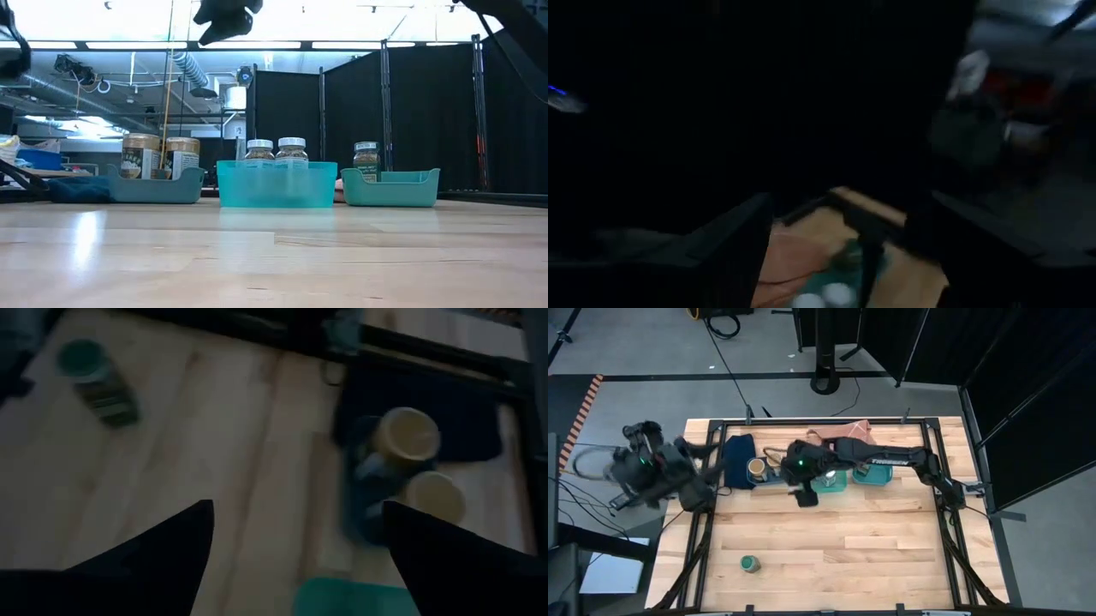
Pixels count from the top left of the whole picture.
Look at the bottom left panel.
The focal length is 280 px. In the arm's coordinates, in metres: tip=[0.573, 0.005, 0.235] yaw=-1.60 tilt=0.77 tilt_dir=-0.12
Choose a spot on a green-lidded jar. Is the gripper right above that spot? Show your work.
Green-lidded jar: at (96, 381)
Spot straight below the gripper: (268, 559)
Offset right in the picture ≈ -0.180 m
Offset up in the picture ≈ 0.158 m
Picture right, in the arm's axes = (cos(yaw), sin(yaw)) = (cos(-1.60), sin(-1.60)) = (-0.029, -1.000)
Picture up, in the arm's axes = (-sin(yaw), cos(yaw)) = (1.000, -0.029)
Move = offset right × picture right + offset up × picture up = -0.180 × (-0.029, -1.000) + 0.158 × (1.000, -0.029) = (0.163, 0.175) m
Goal = tip + move = (0.573, 0.005) + (0.163, 0.175) = (0.736, 0.180) m
Distance to move = √(0.163² + 0.175²) = 0.239 m
Lined up (within 0.02 m)? 0.239 ≥ 0.02, so no
